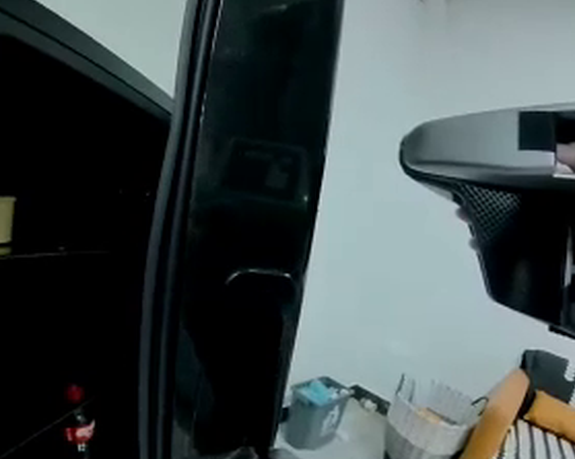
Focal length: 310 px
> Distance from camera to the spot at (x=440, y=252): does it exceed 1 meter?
Yep.
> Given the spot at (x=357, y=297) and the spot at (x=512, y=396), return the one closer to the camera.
spot at (x=512, y=396)
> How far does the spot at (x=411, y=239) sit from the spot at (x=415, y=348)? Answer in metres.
0.62
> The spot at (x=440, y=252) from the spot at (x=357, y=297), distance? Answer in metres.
0.51
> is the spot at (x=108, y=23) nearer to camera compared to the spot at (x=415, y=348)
Yep.
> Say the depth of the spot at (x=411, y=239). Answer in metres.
1.75
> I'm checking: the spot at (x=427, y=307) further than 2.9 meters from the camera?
Nope.
